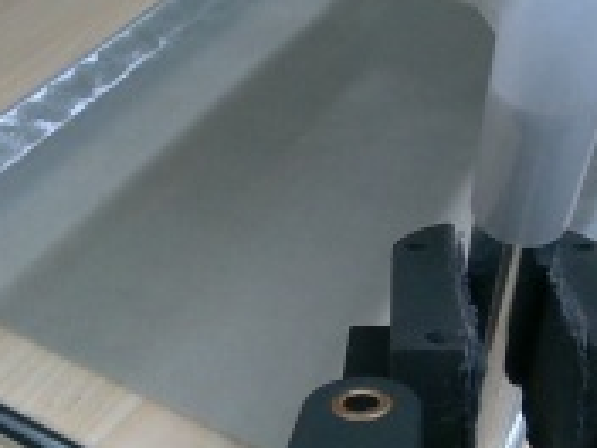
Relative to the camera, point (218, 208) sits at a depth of 32.3 cm.
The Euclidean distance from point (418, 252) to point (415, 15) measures 34.7 cm.
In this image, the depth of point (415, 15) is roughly 42.0 cm.
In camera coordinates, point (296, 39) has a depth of 40.9 cm.
